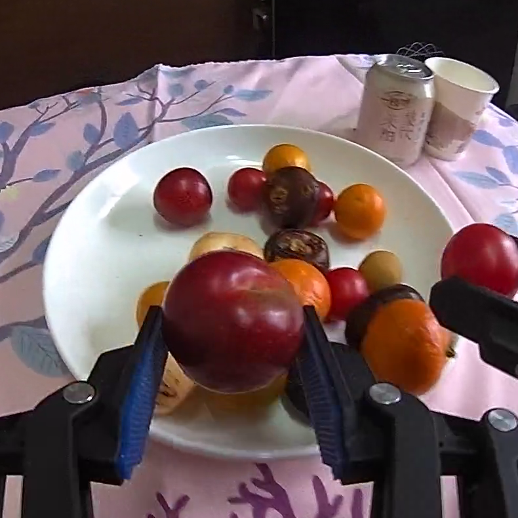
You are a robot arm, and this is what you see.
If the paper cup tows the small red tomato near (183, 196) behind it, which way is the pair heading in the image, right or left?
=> right
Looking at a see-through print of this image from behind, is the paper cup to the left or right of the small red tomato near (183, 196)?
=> left
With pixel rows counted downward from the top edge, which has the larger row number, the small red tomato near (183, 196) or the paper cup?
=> the small red tomato
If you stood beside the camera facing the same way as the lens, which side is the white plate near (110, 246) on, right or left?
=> left
